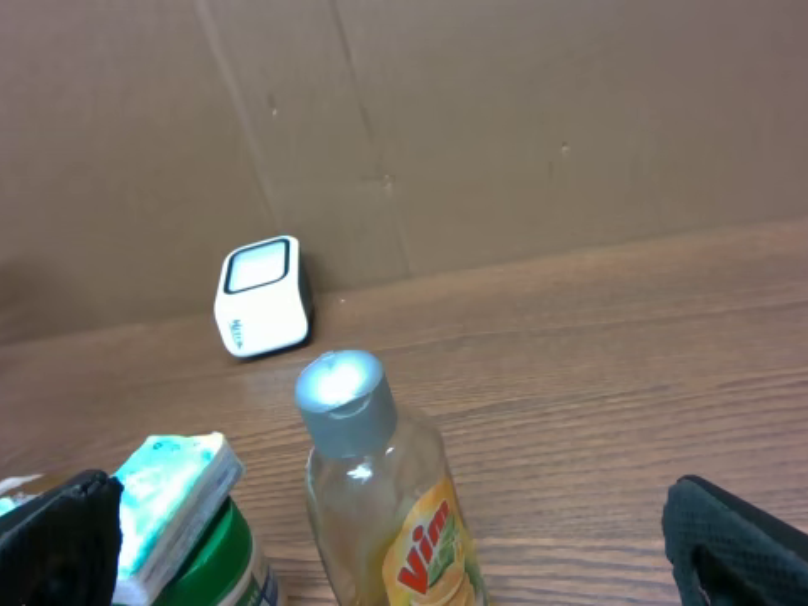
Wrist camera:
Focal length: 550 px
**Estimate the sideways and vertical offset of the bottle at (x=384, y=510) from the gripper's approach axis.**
To center the bottle at (x=384, y=510) on the tool axis, the gripper moves 0.3 in left and 2.8 in down.

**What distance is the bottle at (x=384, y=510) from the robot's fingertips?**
The fingertips are 3.9 in from the bottle at (x=384, y=510).

